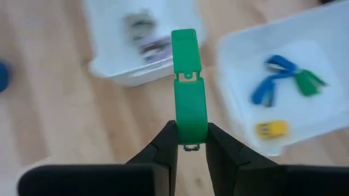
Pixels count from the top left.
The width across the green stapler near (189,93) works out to 1.6 cm.
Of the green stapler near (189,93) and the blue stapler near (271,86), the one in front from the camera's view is the green stapler.
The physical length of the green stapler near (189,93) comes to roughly 6.7 cm.
